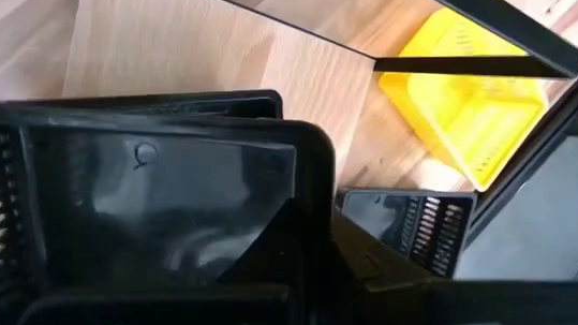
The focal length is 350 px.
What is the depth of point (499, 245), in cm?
211.9
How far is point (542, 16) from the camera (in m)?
0.400
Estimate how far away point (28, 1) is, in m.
0.213
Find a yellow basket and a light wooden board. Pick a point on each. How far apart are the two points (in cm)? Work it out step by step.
Yellow basket: pixel (473, 115), depth ≈ 39.3 cm
Light wooden board: pixel (165, 40), depth ≈ 20.7 cm
Gap in the image plane ≈ 29.1 cm
Depth gap = 39.3 - 20.7 = 18.6 cm
Distance = sqrt(gap in the image plane^2 + depth gap^2) = sqrt(29.1^2 + 18.6^2) = 34.5 cm
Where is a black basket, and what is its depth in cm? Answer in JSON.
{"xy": [415, 220], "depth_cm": 38.5}
